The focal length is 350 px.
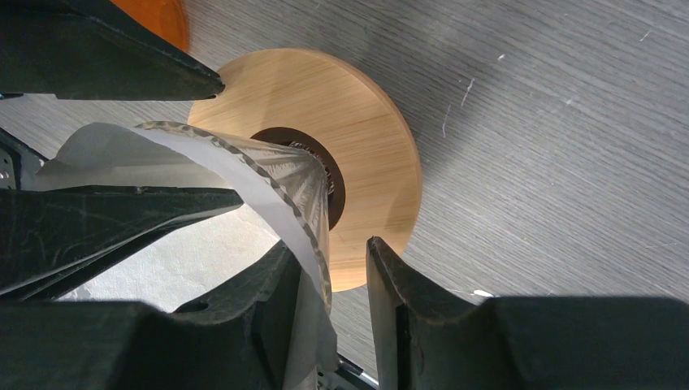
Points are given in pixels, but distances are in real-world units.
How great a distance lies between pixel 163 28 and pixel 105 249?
0.711ft

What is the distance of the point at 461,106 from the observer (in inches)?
8.34

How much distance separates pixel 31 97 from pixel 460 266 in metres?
0.44

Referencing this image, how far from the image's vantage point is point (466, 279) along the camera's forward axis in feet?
0.85

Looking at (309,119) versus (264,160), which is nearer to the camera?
(264,160)

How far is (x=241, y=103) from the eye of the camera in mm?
155

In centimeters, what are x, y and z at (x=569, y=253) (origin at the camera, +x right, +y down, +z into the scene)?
(14.8, 3.5, 22.5)

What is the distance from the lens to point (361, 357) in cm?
33.7

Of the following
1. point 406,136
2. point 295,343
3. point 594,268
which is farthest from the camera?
point 594,268

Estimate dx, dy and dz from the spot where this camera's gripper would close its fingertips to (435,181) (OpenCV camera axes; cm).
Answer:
(6.8, -3.0, 8.8)

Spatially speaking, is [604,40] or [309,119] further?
[604,40]

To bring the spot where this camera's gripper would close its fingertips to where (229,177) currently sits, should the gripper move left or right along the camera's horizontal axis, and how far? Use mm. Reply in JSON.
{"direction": "left", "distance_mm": 26}

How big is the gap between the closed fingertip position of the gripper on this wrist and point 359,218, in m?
0.02

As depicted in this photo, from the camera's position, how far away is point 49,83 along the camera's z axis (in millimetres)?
118

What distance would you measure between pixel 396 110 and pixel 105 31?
99 mm

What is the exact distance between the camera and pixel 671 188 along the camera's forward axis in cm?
19.1

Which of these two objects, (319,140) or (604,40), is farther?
(604,40)

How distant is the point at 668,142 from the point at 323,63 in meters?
0.19

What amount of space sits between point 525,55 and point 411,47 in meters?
0.06

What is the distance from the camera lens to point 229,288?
86mm

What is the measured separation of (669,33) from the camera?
0.17 m

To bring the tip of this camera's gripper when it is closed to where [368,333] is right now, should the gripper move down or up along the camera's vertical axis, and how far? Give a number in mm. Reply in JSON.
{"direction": "down", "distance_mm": 105}

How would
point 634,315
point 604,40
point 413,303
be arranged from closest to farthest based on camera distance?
1. point 634,315
2. point 413,303
3. point 604,40

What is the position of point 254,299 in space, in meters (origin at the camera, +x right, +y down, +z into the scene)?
(-0.019, 0.023, 0.079)

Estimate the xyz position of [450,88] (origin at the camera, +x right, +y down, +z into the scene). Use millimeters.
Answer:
(66, -66, 210)

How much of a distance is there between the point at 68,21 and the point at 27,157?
41.8 centimetres

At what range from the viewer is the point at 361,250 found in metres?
0.16
